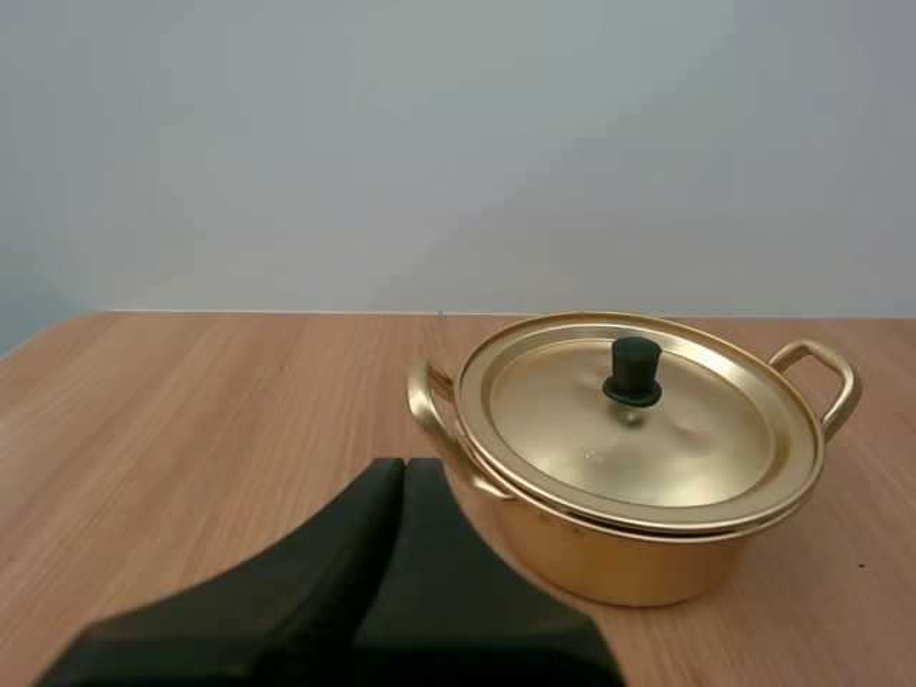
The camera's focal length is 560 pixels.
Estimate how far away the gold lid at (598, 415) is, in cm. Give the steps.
Real size ≈ 16.4 cm
Edges: (456, 392), (822, 453)
Size in pixels = √((822 - 456)² + (453 - 392)²) = 371 px
Depth = focal length · real size / size in pixels = 560 · 16.4 / 371 = 24.8 cm
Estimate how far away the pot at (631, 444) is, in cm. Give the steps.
Real size ≈ 15.9 cm
Edges: (421, 428), (812, 487)
Size in pixels = √((812 - 421)² + (487 - 428)²) = 395 px
Depth = focal length · real size / size in pixels = 560 · 15.9 / 395 = 22.5 cm
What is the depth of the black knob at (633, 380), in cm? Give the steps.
Real size ≈ 3.2 cm
Edges: (628, 403), (643, 338)
Size in pixels = √((643 - 628)² + (403 - 338)²) = 67 px
Depth = focal length · real size / size in pixels = 560 · 3.2 / 67 = 26.7 cm
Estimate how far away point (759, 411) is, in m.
0.271
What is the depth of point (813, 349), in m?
0.278
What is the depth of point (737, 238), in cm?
47.0
